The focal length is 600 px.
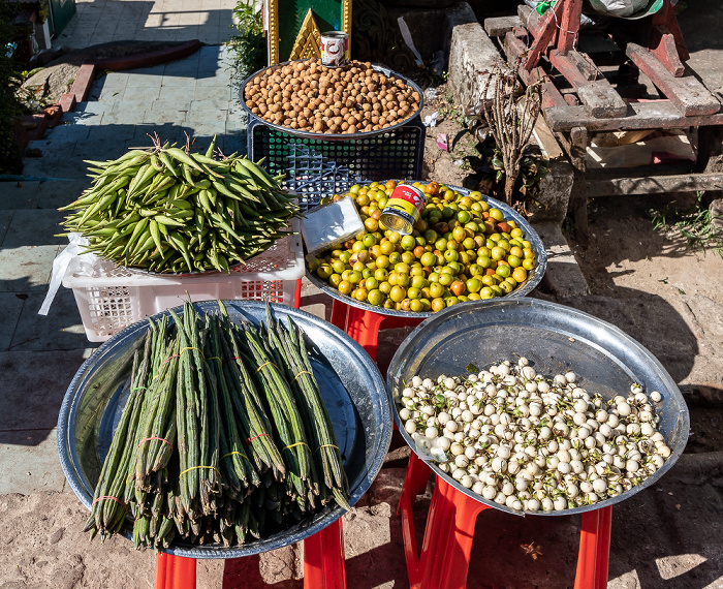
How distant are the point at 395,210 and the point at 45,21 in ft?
28.7

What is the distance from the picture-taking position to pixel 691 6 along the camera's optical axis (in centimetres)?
820

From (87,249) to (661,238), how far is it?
179 inches

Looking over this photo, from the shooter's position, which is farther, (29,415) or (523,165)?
(523,165)

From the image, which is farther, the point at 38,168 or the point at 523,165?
the point at 38,168

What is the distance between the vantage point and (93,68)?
8.14 meters

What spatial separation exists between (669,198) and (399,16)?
3.64 meters

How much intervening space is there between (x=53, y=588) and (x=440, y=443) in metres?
1.73

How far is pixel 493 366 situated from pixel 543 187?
94.3 inches

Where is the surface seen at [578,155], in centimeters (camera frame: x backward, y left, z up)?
(-441, -160, 102)

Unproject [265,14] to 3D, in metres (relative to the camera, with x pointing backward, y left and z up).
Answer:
(-6.33, 1.01, 2.96)

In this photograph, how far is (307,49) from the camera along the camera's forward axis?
5684mm

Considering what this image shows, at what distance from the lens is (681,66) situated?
15.1 feet

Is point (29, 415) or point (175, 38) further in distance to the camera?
point (175, 38)

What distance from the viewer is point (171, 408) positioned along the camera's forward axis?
194 cm

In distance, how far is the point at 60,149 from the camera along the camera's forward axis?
6.77m

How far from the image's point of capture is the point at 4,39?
639 centimetres

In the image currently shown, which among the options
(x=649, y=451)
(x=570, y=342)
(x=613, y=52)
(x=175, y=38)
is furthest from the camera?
(x=175, y=38)

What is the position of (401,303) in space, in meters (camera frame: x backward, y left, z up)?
(-2.83, -0.19, -0.04)

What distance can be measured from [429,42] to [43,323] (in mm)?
5541

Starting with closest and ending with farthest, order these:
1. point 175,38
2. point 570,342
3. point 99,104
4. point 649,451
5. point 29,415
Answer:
1. point 649,451
2. point 570,342
3. point 29,415
4. point 99,104
5. point 175,38

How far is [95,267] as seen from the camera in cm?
273

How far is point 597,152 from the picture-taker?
5809mm
